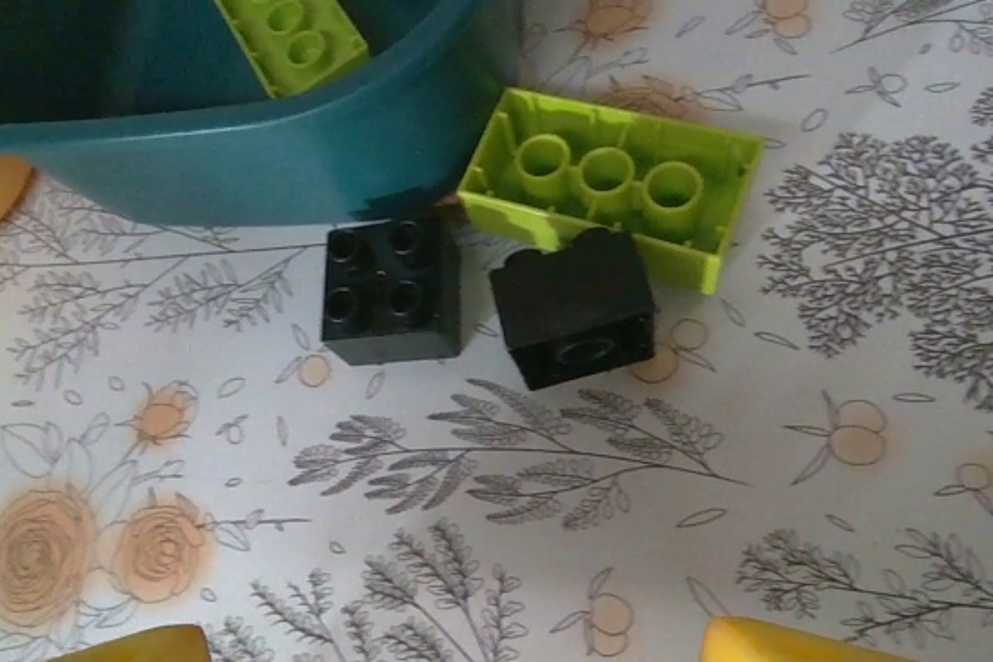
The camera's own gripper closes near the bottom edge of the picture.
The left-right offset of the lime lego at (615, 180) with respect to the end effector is 4 centimeters right.
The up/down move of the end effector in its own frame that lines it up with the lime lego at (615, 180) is 4 centimeters up.
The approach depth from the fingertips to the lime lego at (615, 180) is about 11 centimeters.
